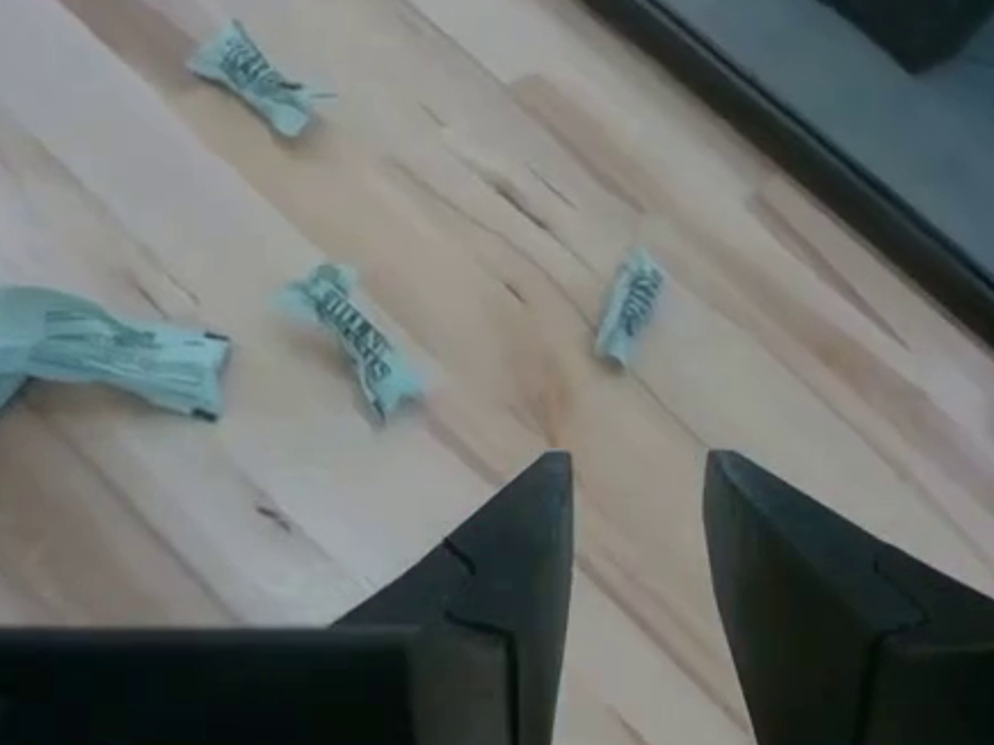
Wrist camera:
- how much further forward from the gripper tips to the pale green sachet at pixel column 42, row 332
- 8.9cm
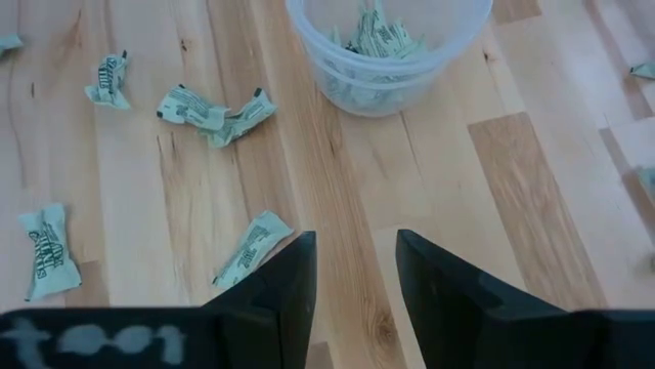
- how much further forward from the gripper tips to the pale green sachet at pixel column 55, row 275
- 8.0cm
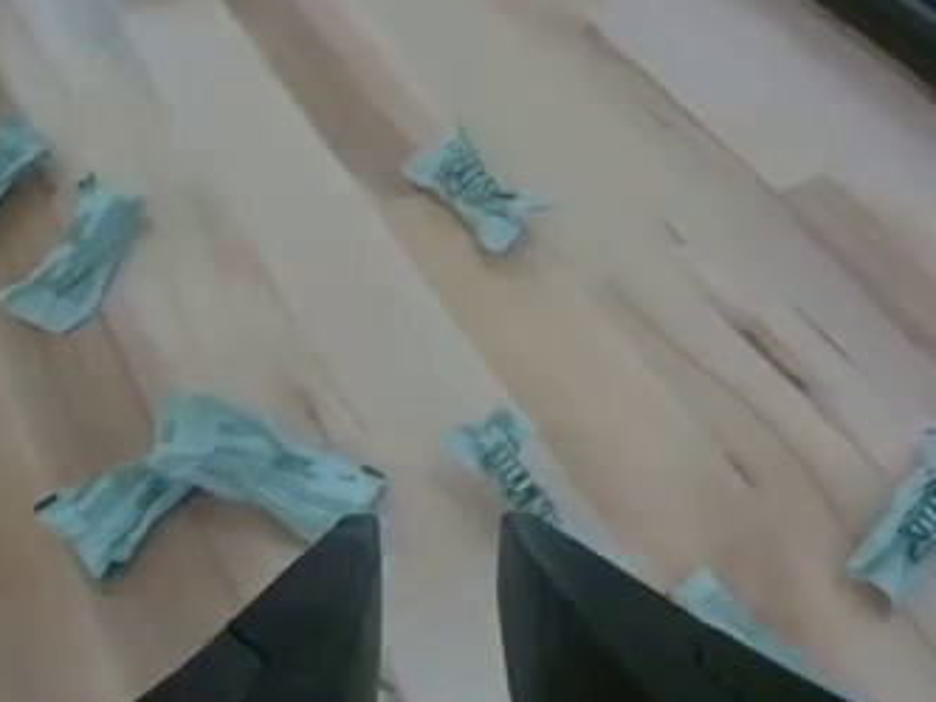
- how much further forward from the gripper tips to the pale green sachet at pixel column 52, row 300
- 18.6cm
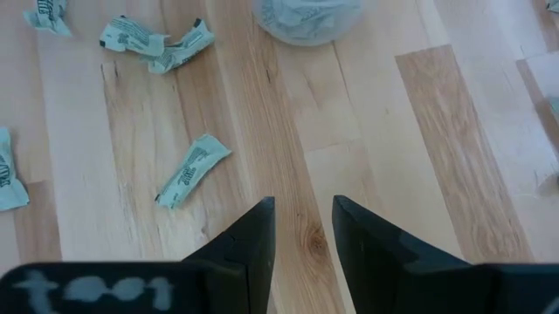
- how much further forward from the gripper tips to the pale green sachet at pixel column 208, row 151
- 9.1cm
